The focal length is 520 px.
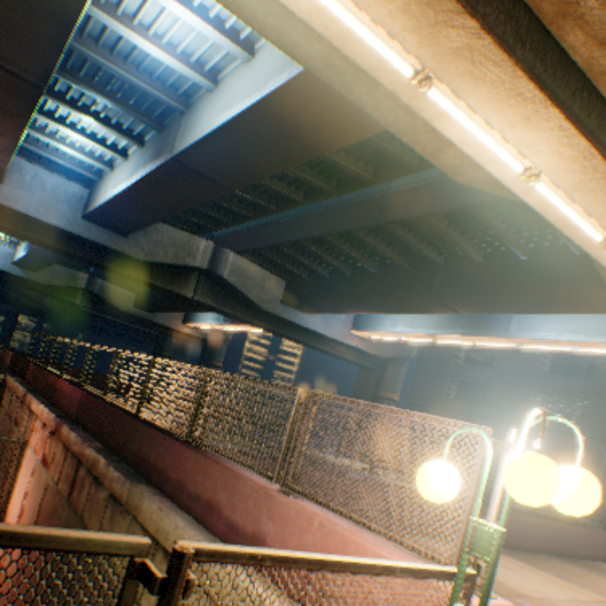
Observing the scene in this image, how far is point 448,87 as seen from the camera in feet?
22.4

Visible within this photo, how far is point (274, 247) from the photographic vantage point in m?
24.9

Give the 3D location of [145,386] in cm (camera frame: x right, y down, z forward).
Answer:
(-317, 170, 998)

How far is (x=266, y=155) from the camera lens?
12962mm

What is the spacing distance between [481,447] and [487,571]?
3.98 ft

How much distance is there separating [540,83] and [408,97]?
5.01 ft

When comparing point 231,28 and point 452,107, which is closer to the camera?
point 452,107

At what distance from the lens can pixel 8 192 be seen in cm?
2114

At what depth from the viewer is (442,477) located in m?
3.32

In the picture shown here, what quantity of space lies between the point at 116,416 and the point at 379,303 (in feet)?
50.3

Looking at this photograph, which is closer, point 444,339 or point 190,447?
point 190,447

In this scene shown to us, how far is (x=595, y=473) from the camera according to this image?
33204mm

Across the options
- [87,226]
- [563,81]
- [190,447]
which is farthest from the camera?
[87,226]

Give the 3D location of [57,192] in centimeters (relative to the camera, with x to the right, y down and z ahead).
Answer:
(-1066, -462, 2226)

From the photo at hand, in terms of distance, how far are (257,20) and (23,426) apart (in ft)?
51.0

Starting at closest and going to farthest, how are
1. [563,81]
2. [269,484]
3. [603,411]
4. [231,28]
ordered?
1. [269,484]
2. [563,81]
3. [231,28]
4. [603,411]

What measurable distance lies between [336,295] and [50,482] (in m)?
16.0

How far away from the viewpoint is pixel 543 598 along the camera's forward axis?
27.9ft

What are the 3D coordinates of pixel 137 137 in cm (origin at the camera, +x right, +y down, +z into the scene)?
(-547, -527, 1731)

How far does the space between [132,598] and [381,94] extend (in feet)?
25.7

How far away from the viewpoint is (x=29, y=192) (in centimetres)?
2161

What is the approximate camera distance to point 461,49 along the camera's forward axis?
619 centimetres

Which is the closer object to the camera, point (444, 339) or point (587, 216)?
point (587, 216)
